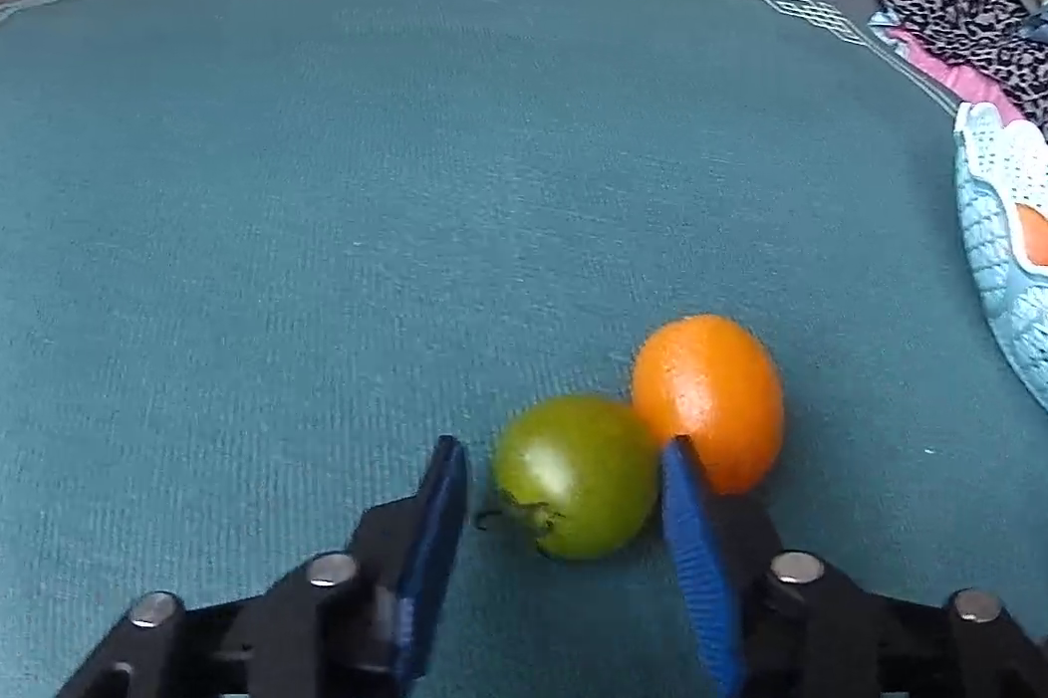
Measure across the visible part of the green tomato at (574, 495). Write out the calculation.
True span ≈ 3.4 cm
Endpoints: (574, 395), (574, 559)
Span in pixels = 559 - 395 = 164 px
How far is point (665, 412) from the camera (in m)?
0.129
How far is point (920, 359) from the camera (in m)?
0.198
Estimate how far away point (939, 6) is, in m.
1.215
